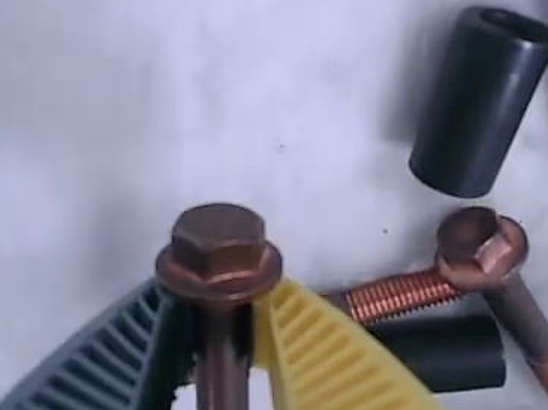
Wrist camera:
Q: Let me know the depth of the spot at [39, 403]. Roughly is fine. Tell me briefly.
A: 0.09 m.
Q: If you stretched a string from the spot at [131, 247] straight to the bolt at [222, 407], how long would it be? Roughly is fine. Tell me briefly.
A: Somewhere around 0.05 m.
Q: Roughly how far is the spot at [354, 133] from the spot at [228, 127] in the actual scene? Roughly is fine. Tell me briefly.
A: Somewhere around 0.03 m.
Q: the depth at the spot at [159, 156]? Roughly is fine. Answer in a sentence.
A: Its depth is about 0.15 m.
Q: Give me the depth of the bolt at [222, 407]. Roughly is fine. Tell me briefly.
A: Around 0.13 m.
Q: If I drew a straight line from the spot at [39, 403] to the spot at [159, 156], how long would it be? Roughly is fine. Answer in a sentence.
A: I get 0.07 m.
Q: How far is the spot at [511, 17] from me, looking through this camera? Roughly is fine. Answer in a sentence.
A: I'd say 0.13 m.
